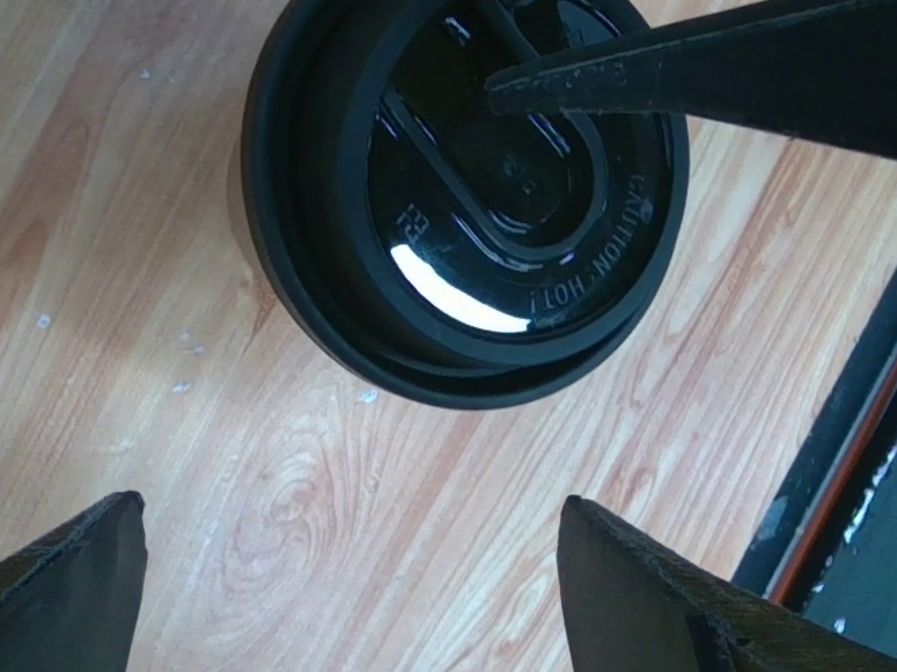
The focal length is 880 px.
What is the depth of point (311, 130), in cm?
14.3
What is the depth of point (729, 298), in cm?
30.0
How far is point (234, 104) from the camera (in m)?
0.236
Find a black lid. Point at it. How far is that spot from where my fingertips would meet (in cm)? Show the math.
Where the fingertips would meet: at (349, 525), depth ≈ 14.9 cm
Black lid: at (464, 230), depth ≈ 14.9 cm
Ahead = object depth - fingertip depth = 14.9 - 14.9 = 0.0 cm
Right of the fingertips ≈ 2.0 cm
Down from the fingertips ≈ -5.0 cm
Total distance = sqrt(ahead^2 + right^2 + down^2) = sqrt(0.0^2 + 2.0^2 + (-5.0)^2) = 5.4 cm
